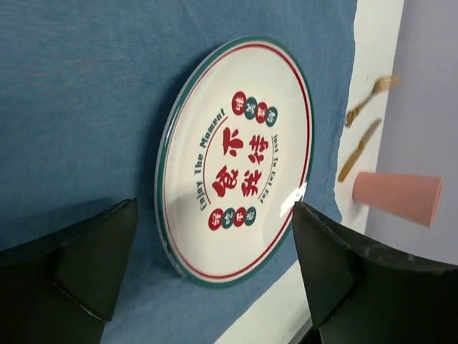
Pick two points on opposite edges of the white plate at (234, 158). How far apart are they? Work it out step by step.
Actual size ≈ 19.4 cm
Edges: (203, 283), (264, 38)
Apparent size = √((264 − 203)² + (283 − 38)²) = 252 px
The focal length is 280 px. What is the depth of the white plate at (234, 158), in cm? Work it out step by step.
Depth = focal length × actual size ÷ apparent size = 280 × 19.4 ÷ 252 = 21.6 cm
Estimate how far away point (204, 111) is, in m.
0.19
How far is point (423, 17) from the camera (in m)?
0.56
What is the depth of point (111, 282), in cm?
11.8
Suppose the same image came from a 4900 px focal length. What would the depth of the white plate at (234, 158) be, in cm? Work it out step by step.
Depth = focal length × actual size ÷ apparent size = 4900 × 19.4 ÷ 252 = 377.2 cm
